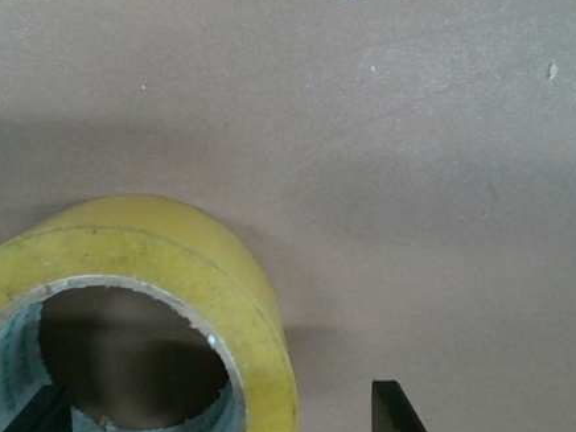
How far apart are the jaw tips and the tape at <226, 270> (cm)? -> Estimated at 5.3 centimetres.
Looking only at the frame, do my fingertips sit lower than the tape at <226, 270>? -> Yes.
